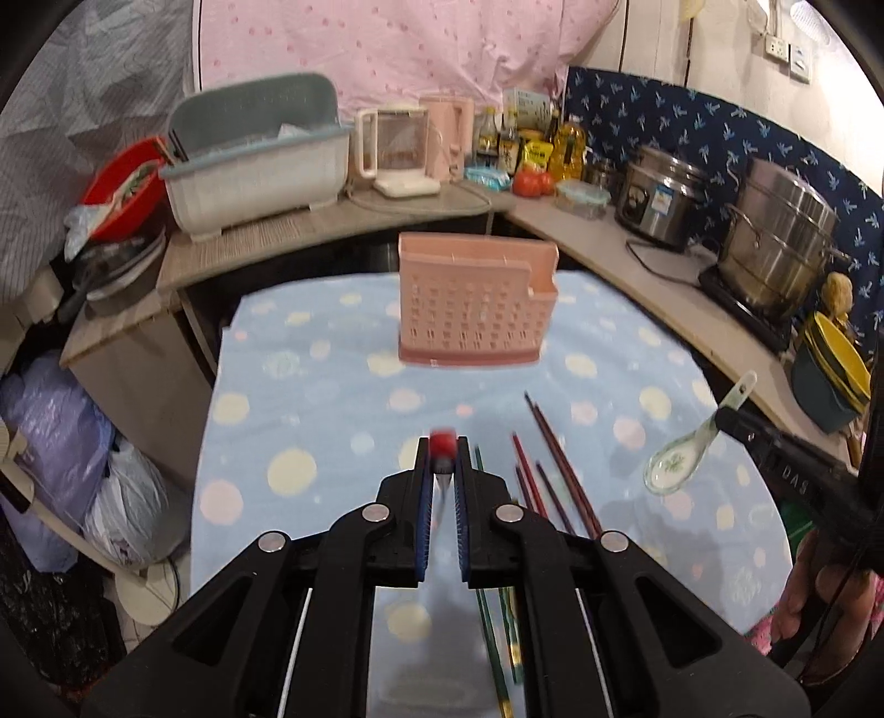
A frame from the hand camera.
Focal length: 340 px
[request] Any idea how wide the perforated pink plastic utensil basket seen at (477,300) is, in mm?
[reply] My estimate is 182 mm.
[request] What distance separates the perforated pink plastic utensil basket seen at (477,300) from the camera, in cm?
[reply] 36.8 cm or so.
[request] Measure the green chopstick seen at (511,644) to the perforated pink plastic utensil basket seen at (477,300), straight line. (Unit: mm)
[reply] ~340 mm
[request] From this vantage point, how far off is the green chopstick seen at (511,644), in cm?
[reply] The camera is 19.7 cm from the green chopstick seen at (511,644).
